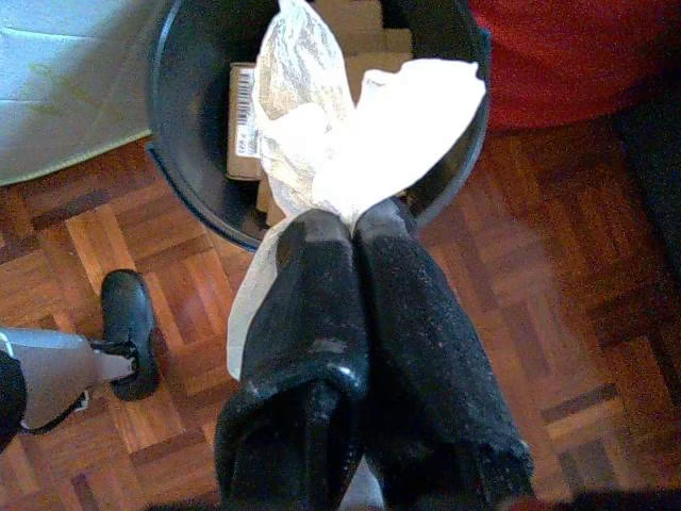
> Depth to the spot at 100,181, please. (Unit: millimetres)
627 millimetres.
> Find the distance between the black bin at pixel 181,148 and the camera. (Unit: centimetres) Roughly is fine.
39 centimetres.
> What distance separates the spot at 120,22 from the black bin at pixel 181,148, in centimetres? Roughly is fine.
14 centimetres.
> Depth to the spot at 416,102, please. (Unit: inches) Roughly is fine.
4 inches.
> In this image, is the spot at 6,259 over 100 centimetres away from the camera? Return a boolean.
False
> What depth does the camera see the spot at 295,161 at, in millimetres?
105 millimetres.
